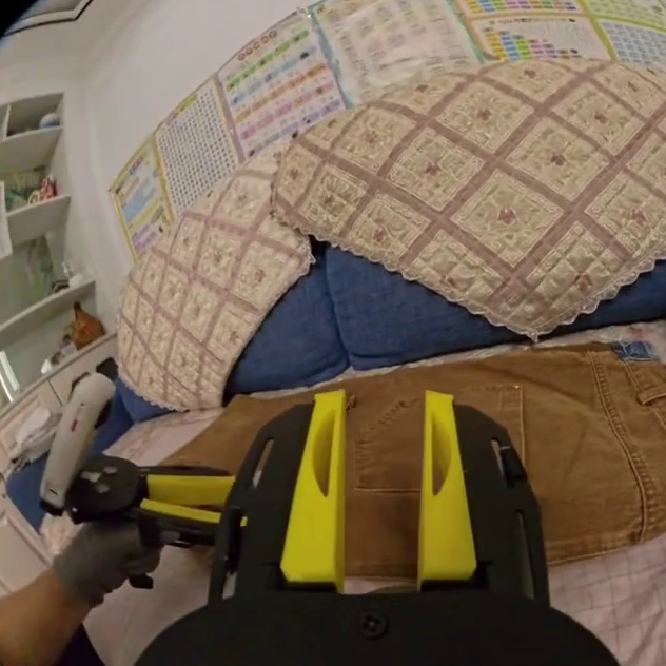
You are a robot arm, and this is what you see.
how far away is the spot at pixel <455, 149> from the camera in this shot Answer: 44.9 centimeters.
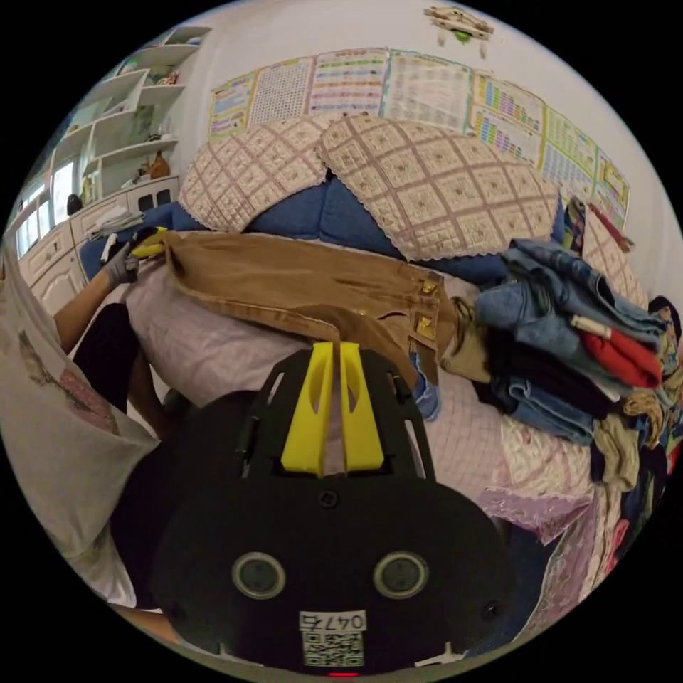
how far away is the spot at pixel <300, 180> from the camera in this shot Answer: 62.9 centimeters.
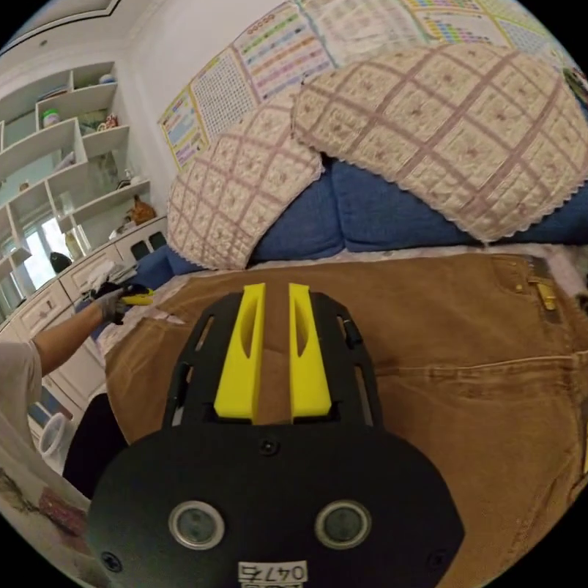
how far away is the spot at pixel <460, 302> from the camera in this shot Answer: 26.0 centimeters.
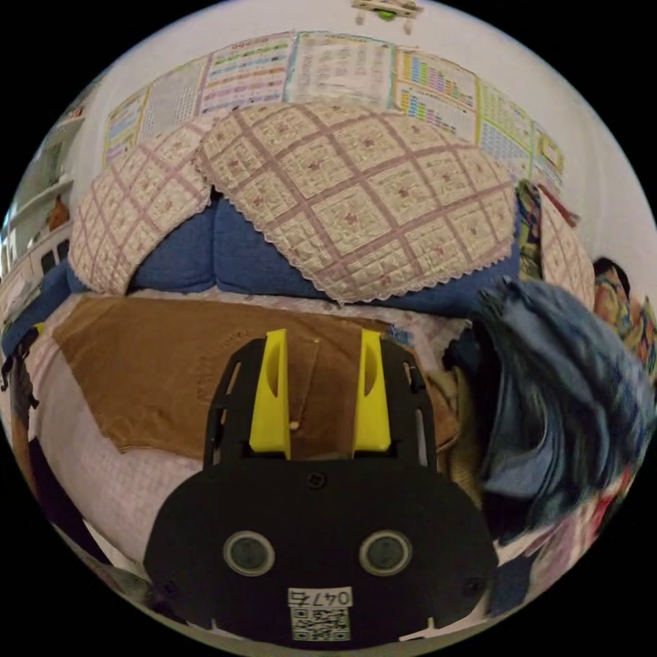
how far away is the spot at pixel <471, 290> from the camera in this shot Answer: 42.4 centimeters.
